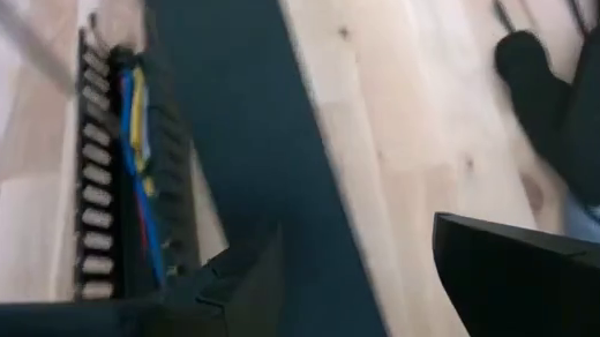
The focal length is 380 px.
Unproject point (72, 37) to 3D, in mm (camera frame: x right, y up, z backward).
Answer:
(-189, 109, -319)

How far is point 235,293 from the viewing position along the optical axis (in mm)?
66

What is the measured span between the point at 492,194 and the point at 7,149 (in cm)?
34.7

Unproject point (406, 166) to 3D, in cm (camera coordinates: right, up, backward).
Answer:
(7.1, 0.1, -24.5)

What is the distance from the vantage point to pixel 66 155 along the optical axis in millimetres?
283

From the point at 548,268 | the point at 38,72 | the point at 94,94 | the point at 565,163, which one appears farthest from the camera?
the point at 38,72

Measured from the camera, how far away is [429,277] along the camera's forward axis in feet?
0.725

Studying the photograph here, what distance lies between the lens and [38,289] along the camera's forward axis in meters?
0.253

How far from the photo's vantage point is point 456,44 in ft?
0.882

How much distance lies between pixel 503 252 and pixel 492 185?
6.91 inches

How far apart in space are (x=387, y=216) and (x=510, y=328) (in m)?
0.162

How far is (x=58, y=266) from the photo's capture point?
256 millimetres

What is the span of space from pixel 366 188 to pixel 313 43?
0.122m

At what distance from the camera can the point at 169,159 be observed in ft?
0.785

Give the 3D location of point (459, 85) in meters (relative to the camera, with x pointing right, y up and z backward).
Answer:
(0.113, 0.059, -0.258)

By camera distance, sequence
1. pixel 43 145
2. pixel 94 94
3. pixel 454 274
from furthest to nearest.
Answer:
pixel 43 145, pixel 94 94, pixel 454 274

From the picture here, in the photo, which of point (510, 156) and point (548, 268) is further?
point (510, 156)

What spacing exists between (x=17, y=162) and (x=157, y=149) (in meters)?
0.132

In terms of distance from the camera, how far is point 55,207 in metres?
0.270

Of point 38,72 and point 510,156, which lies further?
point 38,72

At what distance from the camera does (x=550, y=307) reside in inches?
2.52

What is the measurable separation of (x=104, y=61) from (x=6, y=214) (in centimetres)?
12.7

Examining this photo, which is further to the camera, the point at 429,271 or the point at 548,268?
the point at 429,271
